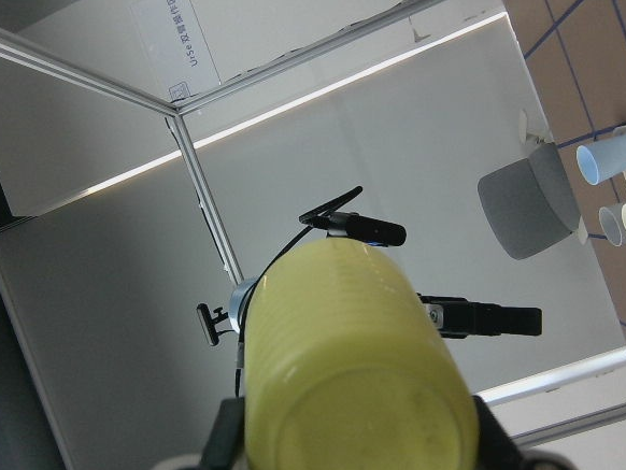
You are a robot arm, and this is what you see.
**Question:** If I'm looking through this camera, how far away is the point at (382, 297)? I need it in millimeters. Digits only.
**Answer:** 153

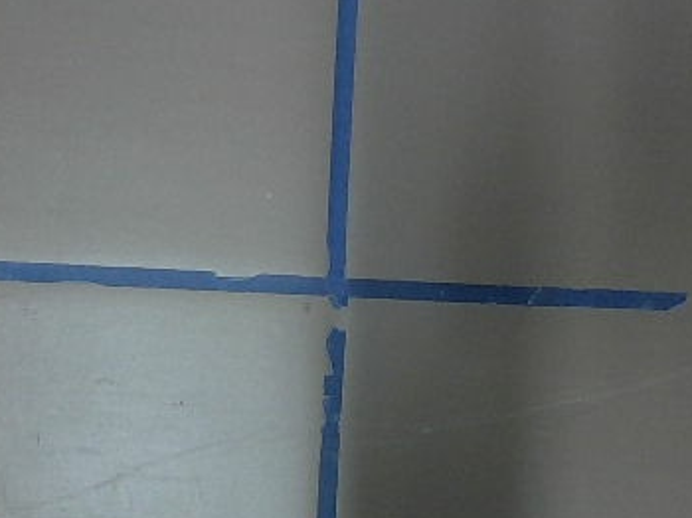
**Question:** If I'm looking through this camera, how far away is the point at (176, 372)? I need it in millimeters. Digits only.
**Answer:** 480

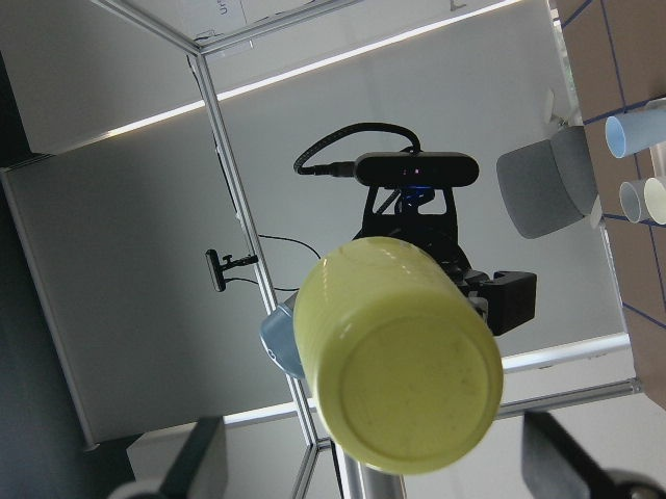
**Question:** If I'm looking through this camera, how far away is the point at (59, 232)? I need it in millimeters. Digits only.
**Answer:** 2865

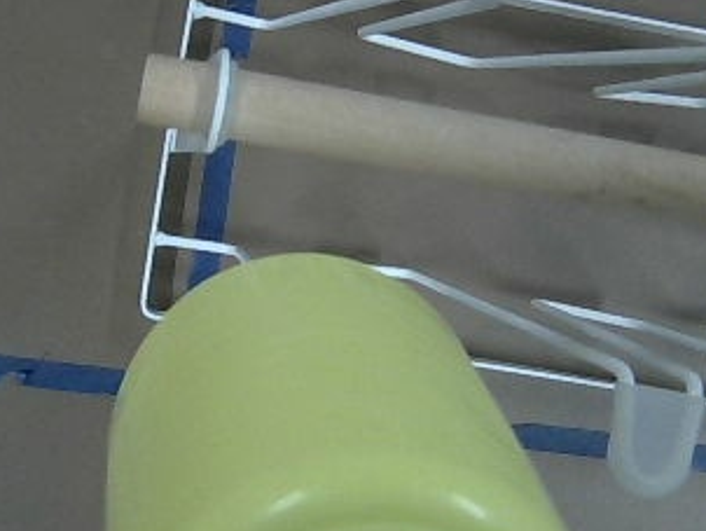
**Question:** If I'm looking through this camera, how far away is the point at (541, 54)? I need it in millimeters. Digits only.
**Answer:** 390

